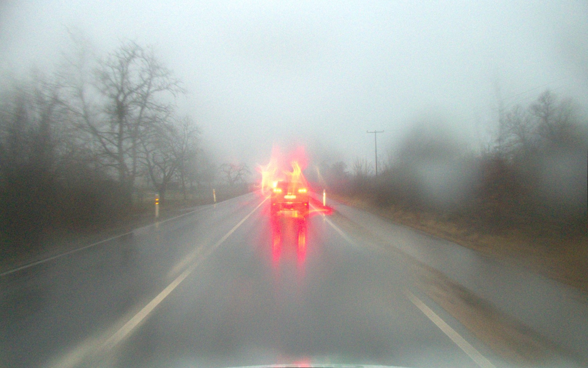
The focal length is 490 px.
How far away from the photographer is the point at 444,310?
6478mm

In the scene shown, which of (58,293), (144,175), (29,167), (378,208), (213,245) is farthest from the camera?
(378,208)

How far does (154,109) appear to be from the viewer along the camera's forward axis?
102 ft

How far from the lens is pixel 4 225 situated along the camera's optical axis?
49.7 feet

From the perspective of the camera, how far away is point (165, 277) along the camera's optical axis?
7528mm

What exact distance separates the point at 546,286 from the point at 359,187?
117ft

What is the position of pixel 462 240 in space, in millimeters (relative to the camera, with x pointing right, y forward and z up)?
(4819, 14577, -1672)

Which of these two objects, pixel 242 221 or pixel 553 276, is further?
pixel 242 221

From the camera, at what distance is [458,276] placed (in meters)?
8.99

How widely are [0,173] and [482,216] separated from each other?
16.3 m

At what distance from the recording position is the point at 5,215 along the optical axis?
15.6 m

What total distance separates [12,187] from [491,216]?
15793 mm

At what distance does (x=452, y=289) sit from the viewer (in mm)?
7854

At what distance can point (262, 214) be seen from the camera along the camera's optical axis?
69.7 ft

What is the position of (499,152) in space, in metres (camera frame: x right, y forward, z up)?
(6.44, 15.87, 0.87)

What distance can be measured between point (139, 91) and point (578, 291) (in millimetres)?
25056

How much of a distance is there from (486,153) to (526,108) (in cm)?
191

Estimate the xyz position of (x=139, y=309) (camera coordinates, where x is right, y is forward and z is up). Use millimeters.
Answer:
(-1926, 5978, -1483)

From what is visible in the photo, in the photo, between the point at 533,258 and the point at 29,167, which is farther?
the point at 29,167

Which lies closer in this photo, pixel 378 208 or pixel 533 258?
pixel 533 258

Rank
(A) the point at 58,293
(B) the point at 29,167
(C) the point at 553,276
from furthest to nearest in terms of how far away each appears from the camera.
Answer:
(A) the point at 58,293 → (B) the point at 29,167 → (C) the point at 553,276

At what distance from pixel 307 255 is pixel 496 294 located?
13930 millimetres

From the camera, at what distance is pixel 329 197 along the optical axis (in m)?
32.5
